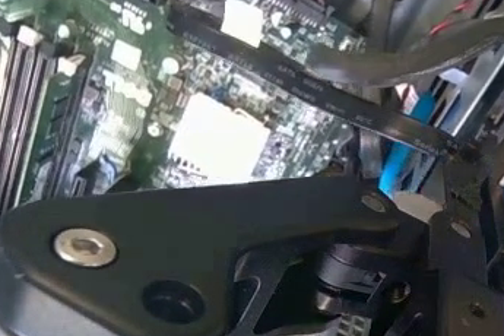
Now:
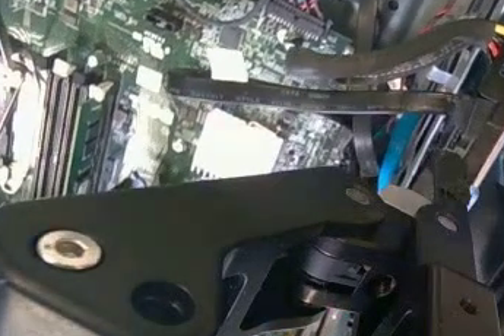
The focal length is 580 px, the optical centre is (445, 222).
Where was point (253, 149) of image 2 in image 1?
[237, 139]
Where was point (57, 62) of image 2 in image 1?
[23, 28]
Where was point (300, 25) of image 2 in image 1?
[298, 9]
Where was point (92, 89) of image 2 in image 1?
[62, 62]
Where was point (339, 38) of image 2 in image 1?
[339, 26]
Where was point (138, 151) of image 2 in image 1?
[108, 132]
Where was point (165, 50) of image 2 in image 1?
[146, 25]
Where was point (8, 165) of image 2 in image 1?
out of view
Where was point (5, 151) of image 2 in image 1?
out of view
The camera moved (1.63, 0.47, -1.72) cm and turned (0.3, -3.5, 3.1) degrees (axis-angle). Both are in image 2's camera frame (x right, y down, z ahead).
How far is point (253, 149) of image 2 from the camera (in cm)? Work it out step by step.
In image 1: (237, 139)
Lens distortion: small
With the camera's turn undone = (237, 139) rotated by (-0.3, 3.5, -3.1) degrees = (272, 154)
Disparity in x = 272 - 253 = 19 px
Pixels from centre = 272 - 445 = -173 px
Depth = (focal length * move right - pixels from centre * move ahead) / disparity = (580 * 1.63 - (-173) * (-1.72)) / 19 = (945.4 - 297.56) / 19 = 647.84 / 19 = 34.1 cm
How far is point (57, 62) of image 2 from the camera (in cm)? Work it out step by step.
In image 1: (23, 28)
Lens distortion: too large to triangulate
Depth ≈ 30.7 cm
